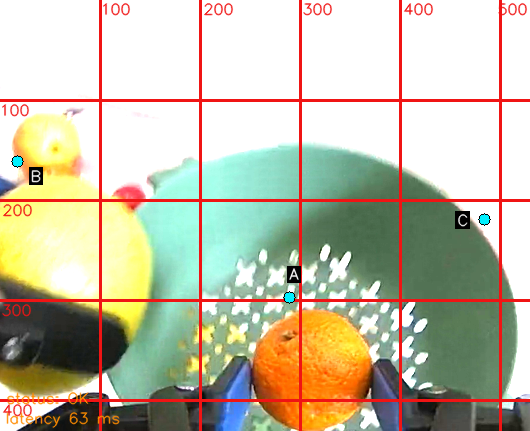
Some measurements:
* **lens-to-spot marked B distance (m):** 0.35
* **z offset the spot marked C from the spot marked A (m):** 0.07
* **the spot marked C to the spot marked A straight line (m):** 0.20
